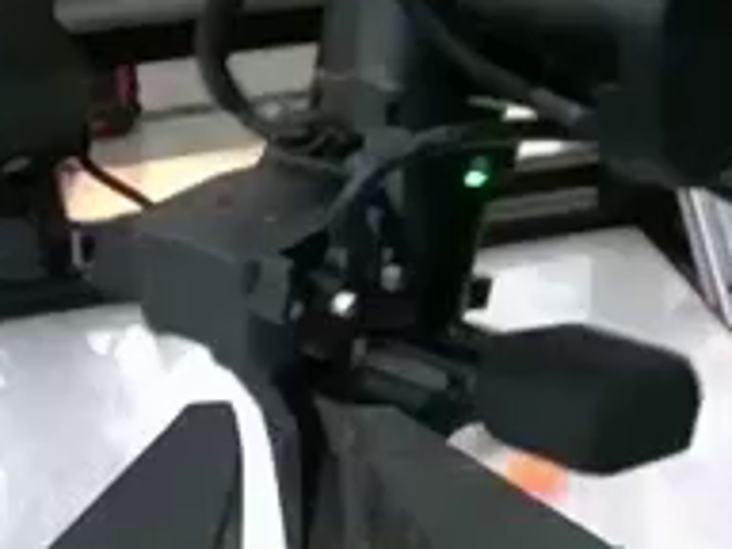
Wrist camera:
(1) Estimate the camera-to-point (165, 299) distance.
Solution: About 33.5 cm from the camera.
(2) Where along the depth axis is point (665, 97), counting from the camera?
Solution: 28.4 cm.
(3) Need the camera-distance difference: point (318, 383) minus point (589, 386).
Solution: Estimated 4.7 cm.
